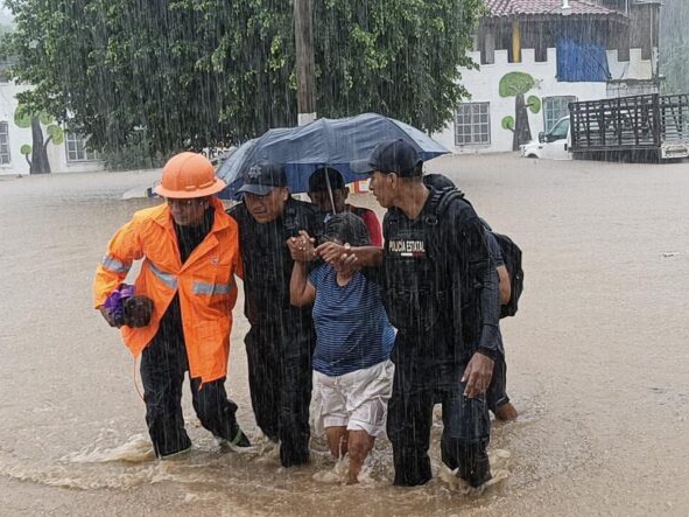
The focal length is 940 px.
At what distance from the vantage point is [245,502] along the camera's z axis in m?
4.60

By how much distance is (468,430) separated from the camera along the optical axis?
4.16 meters

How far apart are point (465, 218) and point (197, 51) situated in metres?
15.4

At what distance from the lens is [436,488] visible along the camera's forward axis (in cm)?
450

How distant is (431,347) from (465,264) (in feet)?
1.46

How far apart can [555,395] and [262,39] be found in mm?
13019

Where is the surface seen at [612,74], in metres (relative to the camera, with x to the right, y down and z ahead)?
(11.76, -8.08, 41.07)

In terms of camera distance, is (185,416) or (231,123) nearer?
(185,416)

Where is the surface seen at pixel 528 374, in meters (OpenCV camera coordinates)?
(1.29, 0.81, 6.55)

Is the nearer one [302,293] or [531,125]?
[302,293]

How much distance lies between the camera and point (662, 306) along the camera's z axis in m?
8.32

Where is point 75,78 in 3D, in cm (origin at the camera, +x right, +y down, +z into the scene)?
(-570, -380, 1981)

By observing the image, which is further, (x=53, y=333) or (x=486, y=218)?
(x=486, y=218)

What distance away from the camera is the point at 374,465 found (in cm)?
490

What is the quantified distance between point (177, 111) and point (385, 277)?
16.0m

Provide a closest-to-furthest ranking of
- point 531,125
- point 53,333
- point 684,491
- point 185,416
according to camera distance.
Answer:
point 684,491 < point 185,416 < point 53,333 < point 531,125

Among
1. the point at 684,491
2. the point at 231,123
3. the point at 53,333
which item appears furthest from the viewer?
the point at 231,123

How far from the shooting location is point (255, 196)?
184 inches

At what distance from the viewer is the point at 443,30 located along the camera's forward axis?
19.9 m

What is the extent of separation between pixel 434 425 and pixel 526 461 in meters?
0.74

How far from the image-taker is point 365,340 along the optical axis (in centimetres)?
451

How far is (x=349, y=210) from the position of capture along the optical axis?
4.99 m

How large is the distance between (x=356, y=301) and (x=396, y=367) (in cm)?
37
